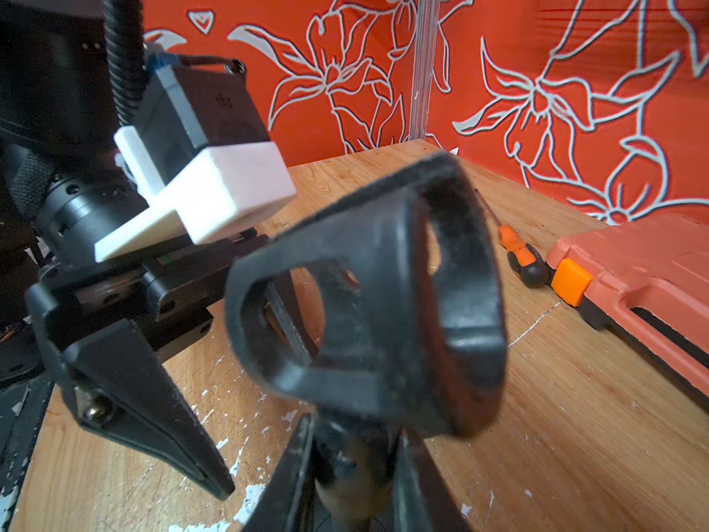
camera-to-pixel <552, 310> distance (cm):
32.9
distance between pixel <552, 310> and pixel <385, 469> (cm):
33.4
lens-to-pixel <587, 146> distance (cm):
48.3
distance to pixel <570, 103> minus distance to pixel <385, 469> (cm):
41.7
